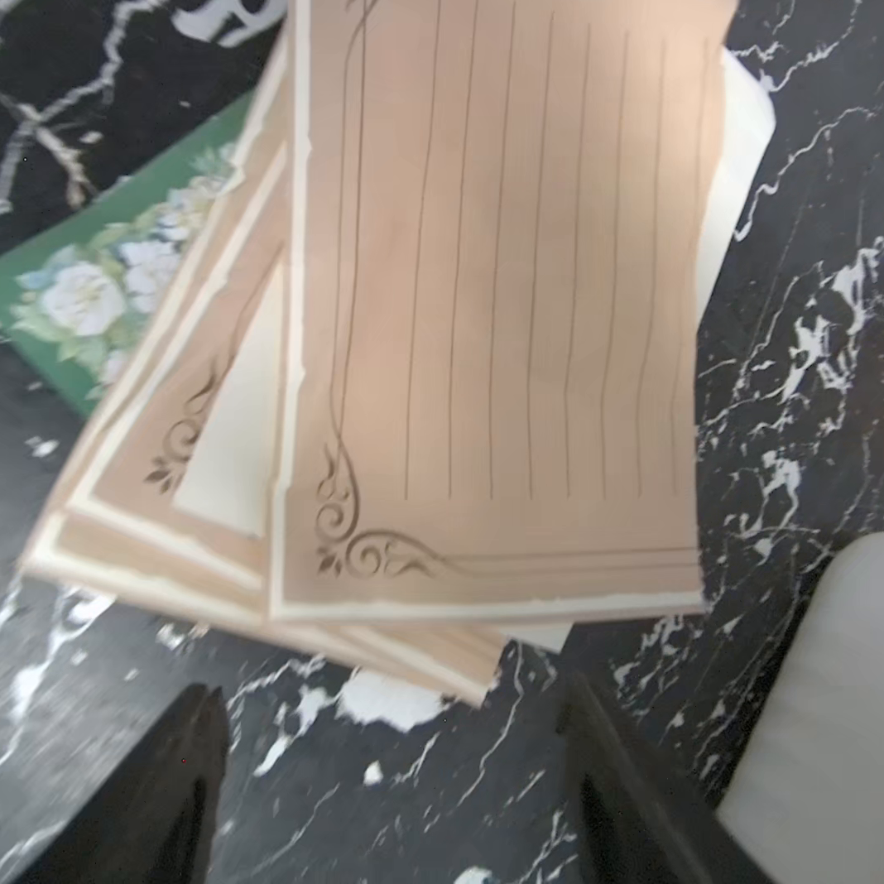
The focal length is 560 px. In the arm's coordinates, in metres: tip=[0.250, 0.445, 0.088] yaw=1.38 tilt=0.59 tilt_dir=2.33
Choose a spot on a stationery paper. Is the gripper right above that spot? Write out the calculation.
Stationery paper: pixel (484, 278)
Where the gripper would land: (323, 599)
Error right in the picture ≈ 0.046 m
Error up in the picture ≈ 0.082 m
Picture right, in the arm's axes = (cos(yaw), sin(yaw)) = (cos(1.38), sin(1.38)) = (0.190, 0.982)
Picture up, in the arm's axes = (-sin(yaw), cos(yaw)) = (-0.982, 0.190)
Move = error right · picture right + error up · picture up = 0.046 · (0.190, 0.982) + 0.082 · (-0.982, 0.190) = (-0.072, 0.061) m
Target = tip + move = (0.250, 0.445) + (-0.072, 0.061) = (0.178, 0.506) m
Distance to move = √((-0.072)² + 0.061²) = 0.094 m
Lined up (within 0.02 m)? 0.094 ≥ 0.02, so no
